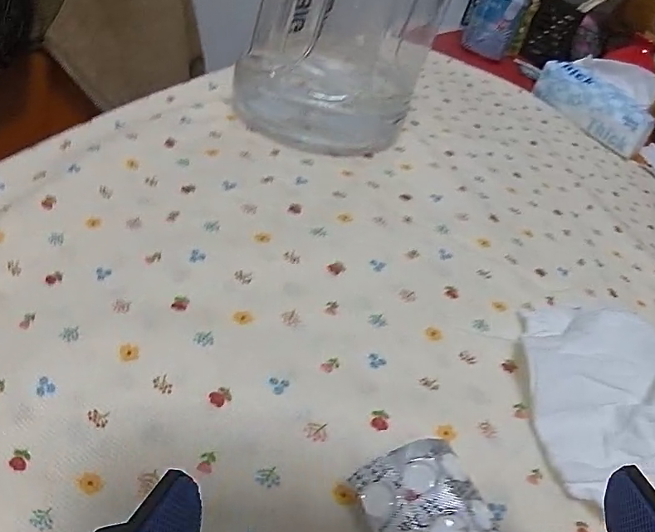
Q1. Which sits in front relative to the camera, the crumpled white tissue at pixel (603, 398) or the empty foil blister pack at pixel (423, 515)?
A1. empty foil blister pack

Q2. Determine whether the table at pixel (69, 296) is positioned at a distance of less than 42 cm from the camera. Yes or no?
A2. Yes

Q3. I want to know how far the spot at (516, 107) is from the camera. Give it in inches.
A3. 20.0

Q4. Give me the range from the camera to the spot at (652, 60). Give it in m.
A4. 0.560

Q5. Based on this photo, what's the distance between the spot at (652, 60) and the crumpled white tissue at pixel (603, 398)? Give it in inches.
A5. 23.8

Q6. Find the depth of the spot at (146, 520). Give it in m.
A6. 0.084

